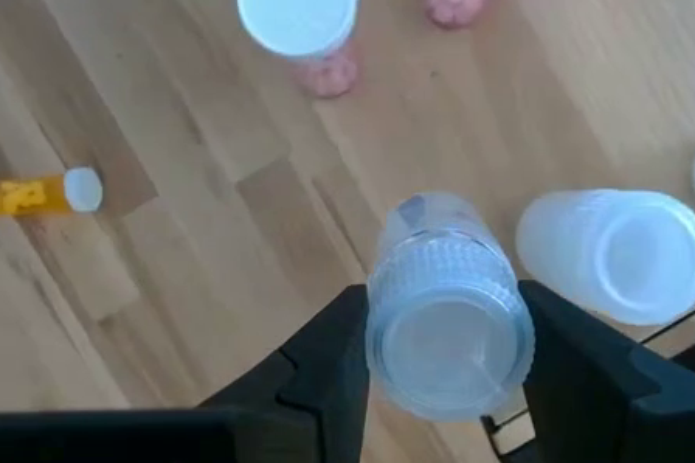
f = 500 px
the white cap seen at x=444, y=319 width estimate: 2.9 cm
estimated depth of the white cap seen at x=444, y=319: 8.5 cm
